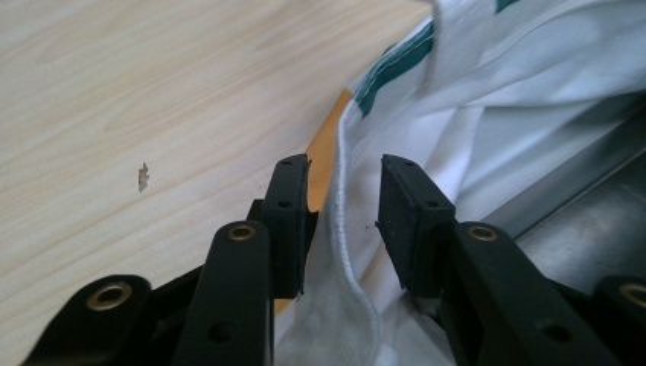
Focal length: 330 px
Question: From where this photo was taken, how far away is the point at (491, 118), in mm? Digits only.
Answer: 170

Question: How far is the point at (588, 170) from me, looking through this camera, in mm? Digits only.
Answer: 169

Question: quick q: the point at (108, 221) under 70mm from the cam?
Answer: no

Question: What's the distance from my viewpoint to the point at (108, 226), in mm? Digits only.
Answer: 171

Question: The point at (319, 156) is how far from the camera, in mm? Digits only.
Answer: 174

Question: Give me the range from the camera to the point at (241, 330). Answer in mm. Digits only.
Answer: 51

Question: What is the distance between the camera and the point at (163, 339), in mm? Digits only.
Answer: 63

Question: The point at (319, 156) and the point at (588, 170): distance, in mm? Digits only.
Answer: 139

